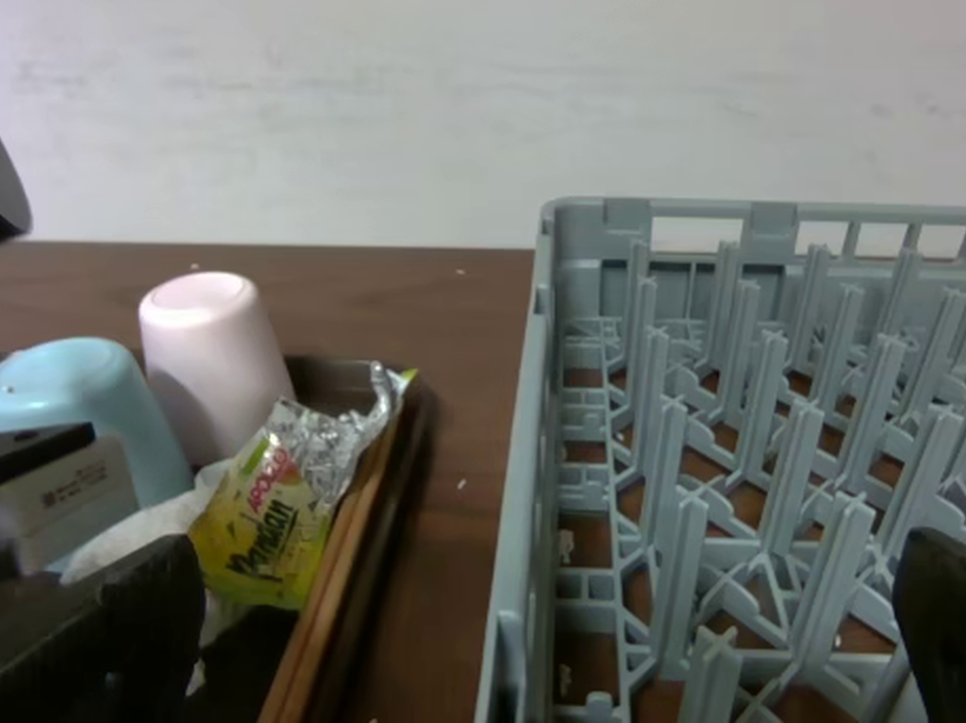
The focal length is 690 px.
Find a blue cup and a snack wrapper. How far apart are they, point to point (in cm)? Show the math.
Blue cup: at (70, 382), depth ≈ 27.8 cm
Snack wrapper: at (262, 525), depth ≈ 29.8 cm
Gap in the image plane ≈ 9.5 cm
Depth gap = 29.8 - 27.8 = 2.0 cm
Total distance = √(gap in the image plane² + depth gap²) = √(9.5² + 2.0²) = 9.7 cm
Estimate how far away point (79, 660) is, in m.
0.072
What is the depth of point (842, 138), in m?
0.560
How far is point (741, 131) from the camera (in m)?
0.560
